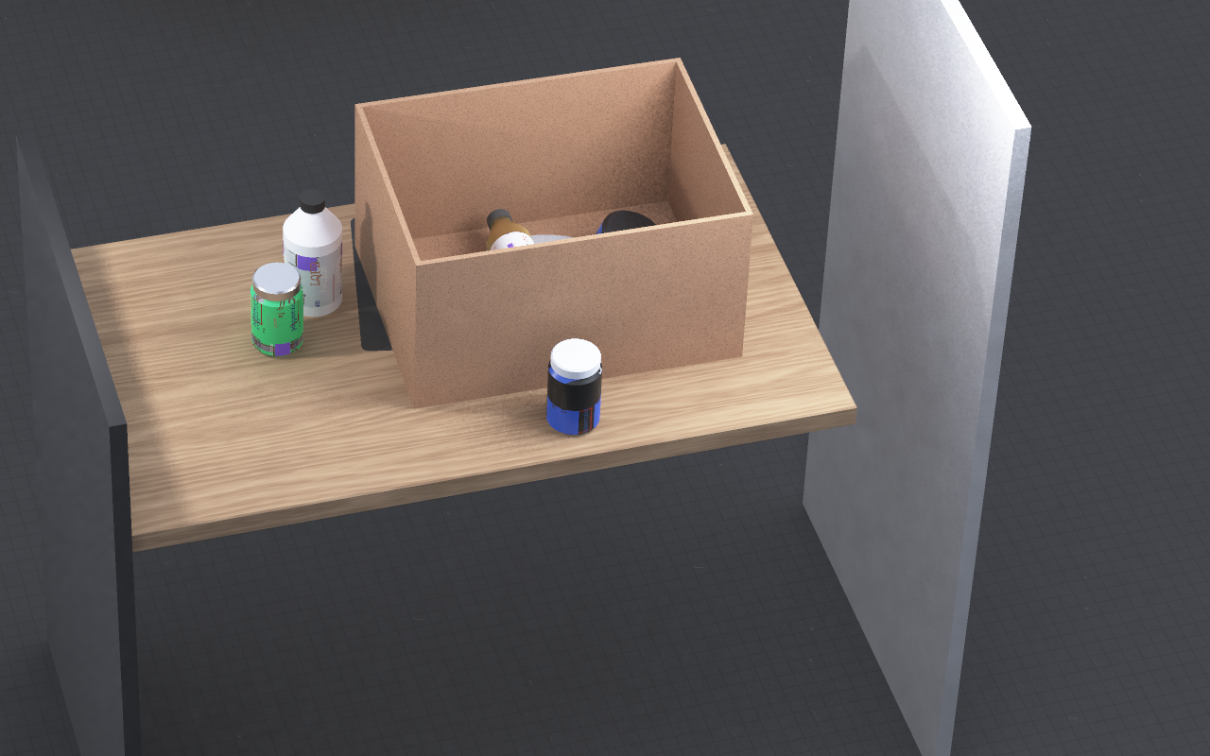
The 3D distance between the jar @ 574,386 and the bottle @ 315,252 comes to 0.37 m.
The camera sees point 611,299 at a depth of 5.26 m.
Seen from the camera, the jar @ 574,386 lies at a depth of 5.21 m.
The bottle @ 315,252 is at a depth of 5.34 m.
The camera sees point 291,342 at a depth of 5.33 m.
